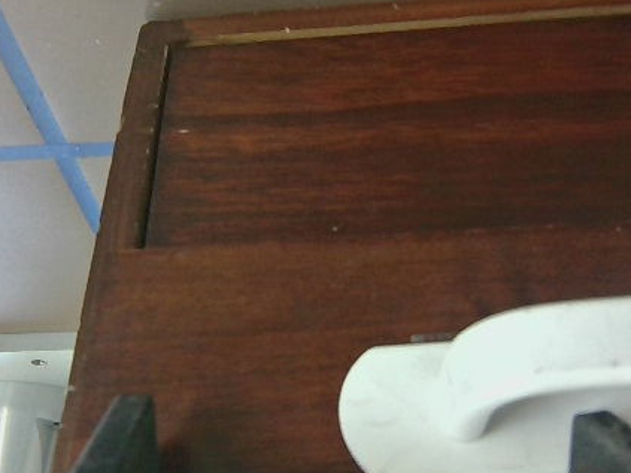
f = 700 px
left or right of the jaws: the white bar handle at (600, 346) right
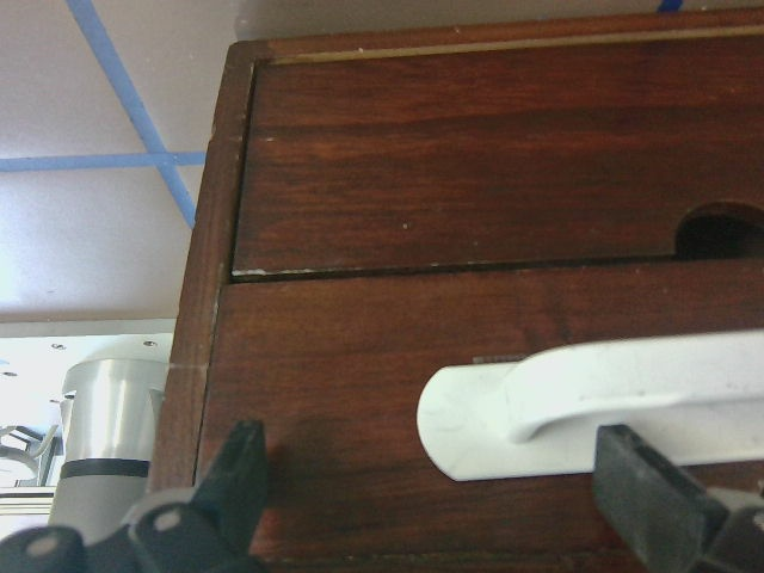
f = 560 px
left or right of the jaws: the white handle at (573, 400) right
